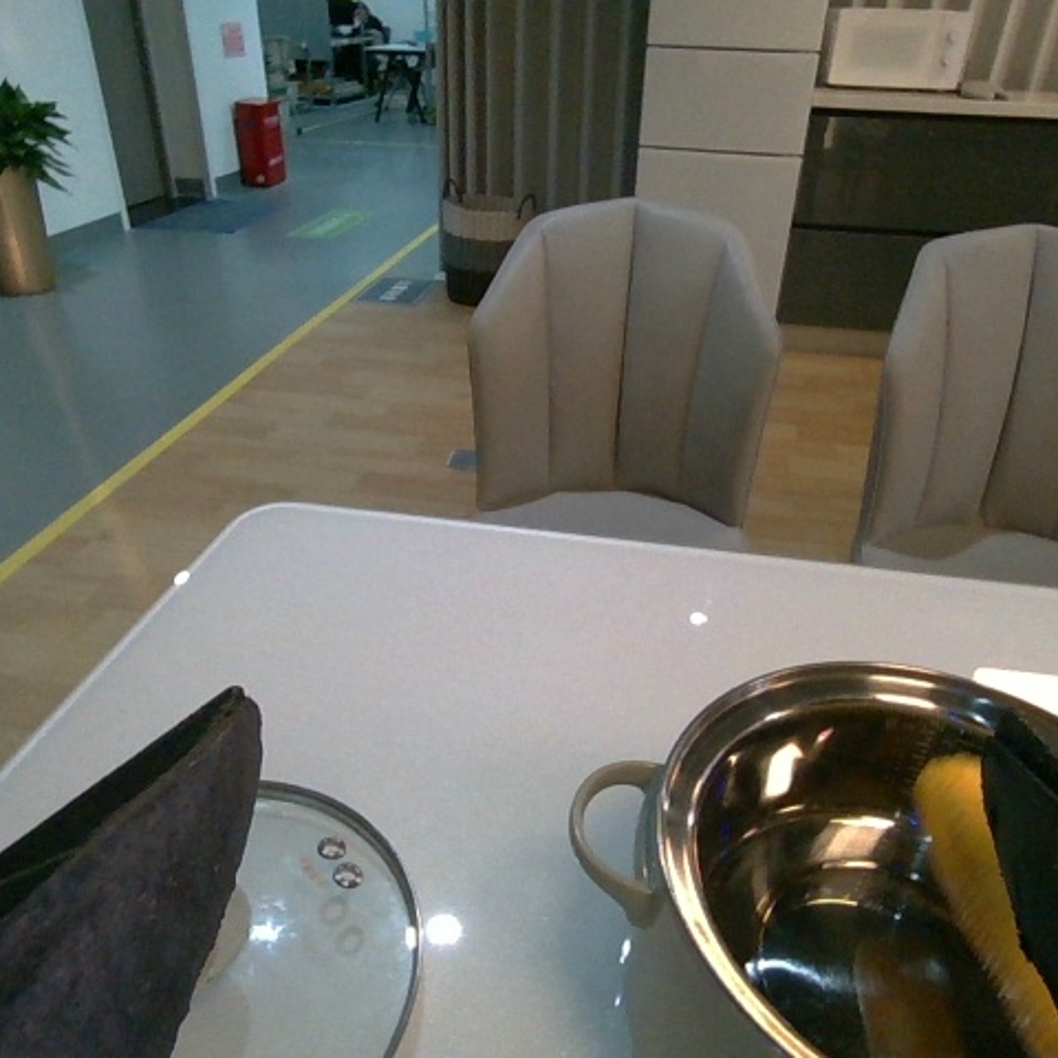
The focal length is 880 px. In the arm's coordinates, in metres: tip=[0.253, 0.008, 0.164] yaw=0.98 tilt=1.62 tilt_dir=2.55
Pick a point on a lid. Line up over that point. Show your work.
Lid: at (309, 904)
Where the gripper would land: below the image
Error right in the image ≈ -0.127 m
Error up in the image ≈ 0.261 m
Image right, in the arm's axes = (cos(yaw), sin(yaw)) = (cos(0.98), sin(0.98)) = (0.557, 0.830)
Image up, in the arm's axes = (-sin(yaw), cos(yaw)) = (-0.830, 0.557)
Move = error right · image right + error up · image up = -0.127 · (0.557, 0.830) + 0.261 · (-0.830, 0.557) = (-0.287, 0.040) m
Goal = tip + move = (0.253, 0.008) + (-0.287, 0.040) = (-0.034, 0.048) m
Length of the move = √((-0.287)² + 0.040²) = 0.290 m
Lined up to begin with (within 0.02 m)? 0.290 ≥ 0.02, so no
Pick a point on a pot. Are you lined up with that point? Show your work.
Pot: at (783, 849)
Where the gripper would land: below the image
Error right in the image ≈ 0.124 m
Error up in the image ≈ 0.243 m
Image right, in the arm's axes = (cos(yaw), sin(yaw)) = (cos(0.98), sin(0.98)) = (0.557, 0.830)
Image up, in the arm's axes = (-sin(yaw), cos(yaw)) = (-0.830, 0.557)
Move = error right · image right + error up · image up = 0.124 · (0.557, 0.830) + 0.243 · (-0.830, 0.557) = (-0.133, 0.238) m
Goal = tip + move = (0.253, 0.008) + (-0.133, 0.238) = (0.120, 0.246) m
Length of the move = √((-0.133)² + 0.238²) = 0.273 m
Lined up (within 0.02 m)? 0.273 ≥ 0.02, so no
